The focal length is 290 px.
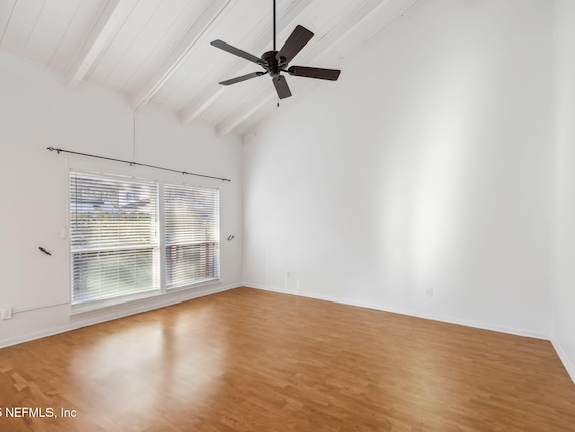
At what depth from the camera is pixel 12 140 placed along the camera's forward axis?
131 inches

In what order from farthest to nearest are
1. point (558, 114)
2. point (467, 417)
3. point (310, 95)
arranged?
point (310, 95), point (558, 114), point (467, 417)

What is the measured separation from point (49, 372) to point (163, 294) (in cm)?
220

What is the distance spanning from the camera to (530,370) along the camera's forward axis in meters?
2.71

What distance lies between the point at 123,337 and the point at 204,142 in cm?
356

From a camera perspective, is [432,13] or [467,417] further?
[432,13]

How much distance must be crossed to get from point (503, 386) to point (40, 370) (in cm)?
410

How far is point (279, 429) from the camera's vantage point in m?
1.91

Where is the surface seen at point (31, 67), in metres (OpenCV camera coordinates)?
(-3.04, -1.77, 3.48)

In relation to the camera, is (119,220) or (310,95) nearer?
(119,220)

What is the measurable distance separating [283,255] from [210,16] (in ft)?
13.1

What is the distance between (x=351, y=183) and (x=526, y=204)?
2.35 m

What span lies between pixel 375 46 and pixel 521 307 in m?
4.24

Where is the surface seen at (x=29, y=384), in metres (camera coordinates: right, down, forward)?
(-2.17, 1.42, 2.47)

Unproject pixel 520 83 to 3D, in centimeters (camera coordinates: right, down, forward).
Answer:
(287, -163, 358)

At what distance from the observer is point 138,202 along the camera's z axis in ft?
15.0

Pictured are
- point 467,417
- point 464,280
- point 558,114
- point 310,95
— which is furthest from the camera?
point 310,95

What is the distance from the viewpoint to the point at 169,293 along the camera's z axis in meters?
4.98

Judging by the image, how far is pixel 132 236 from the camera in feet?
14.7

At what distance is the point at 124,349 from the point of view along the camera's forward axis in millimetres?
3185

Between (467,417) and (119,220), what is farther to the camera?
(119,220)

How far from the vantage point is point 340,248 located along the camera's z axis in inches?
200

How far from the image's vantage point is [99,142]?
4075 mm
